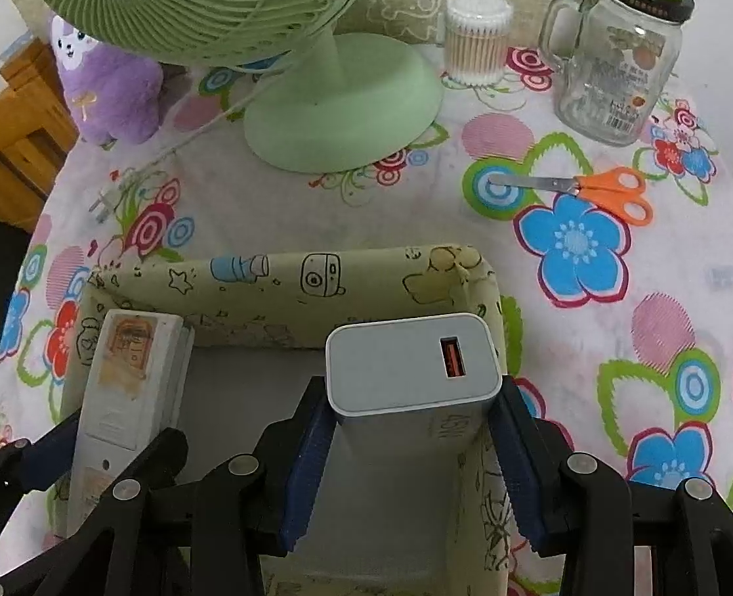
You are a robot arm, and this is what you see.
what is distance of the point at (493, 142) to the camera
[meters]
0.289 meters, roughly.
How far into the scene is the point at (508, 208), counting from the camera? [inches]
10.4 inches from the camera.
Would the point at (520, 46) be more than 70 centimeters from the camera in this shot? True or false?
False
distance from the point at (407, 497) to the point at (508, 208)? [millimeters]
About 199 millimeters, straight-line.
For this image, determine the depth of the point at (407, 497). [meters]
The camera is 0.202 meters from the point at (407, 497).
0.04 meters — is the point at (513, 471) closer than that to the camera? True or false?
False
